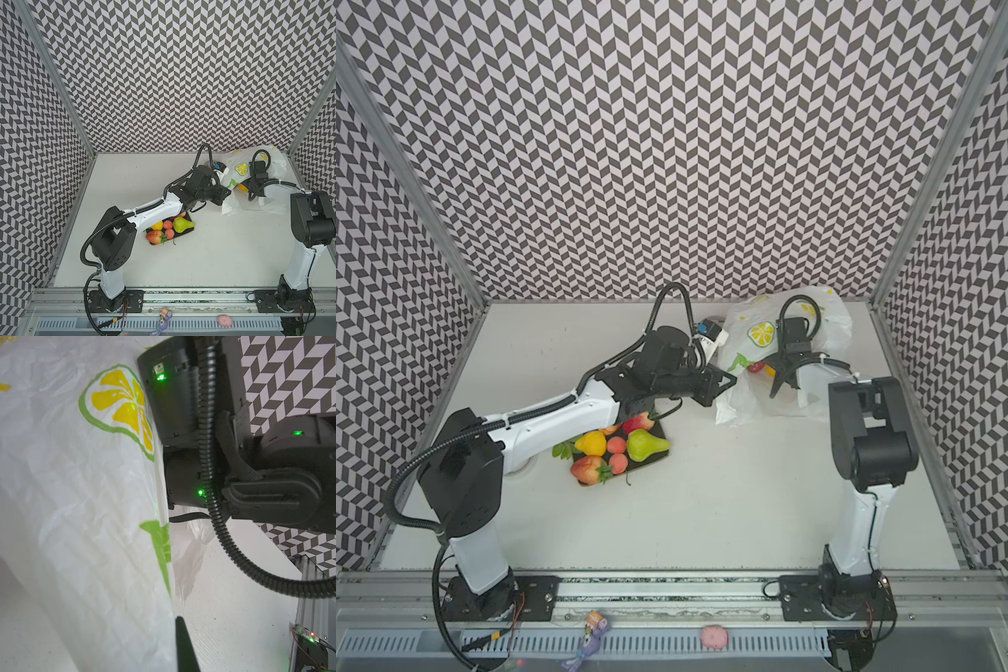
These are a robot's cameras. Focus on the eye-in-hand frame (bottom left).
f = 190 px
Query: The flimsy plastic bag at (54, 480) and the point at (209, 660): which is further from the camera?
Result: the point at (209, 660)
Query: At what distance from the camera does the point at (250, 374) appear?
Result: about 43.7 cm
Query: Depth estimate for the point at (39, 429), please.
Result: about 7.9 cm
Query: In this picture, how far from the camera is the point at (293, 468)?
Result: about 12.2 cm
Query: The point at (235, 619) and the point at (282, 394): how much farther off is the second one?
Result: about 8.7 cm
